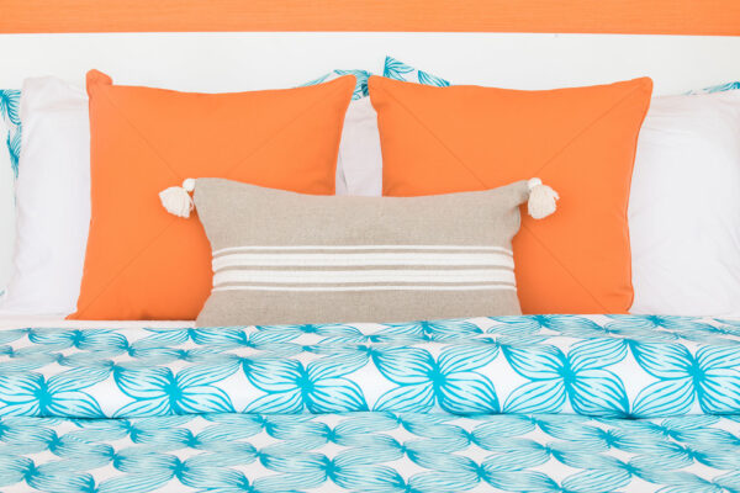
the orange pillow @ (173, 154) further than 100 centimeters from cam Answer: yes
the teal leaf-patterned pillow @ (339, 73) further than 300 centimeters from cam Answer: no
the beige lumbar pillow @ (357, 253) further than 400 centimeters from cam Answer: no
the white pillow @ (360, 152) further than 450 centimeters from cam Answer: no
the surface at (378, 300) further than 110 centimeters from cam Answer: yes
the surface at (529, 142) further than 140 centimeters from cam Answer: yes
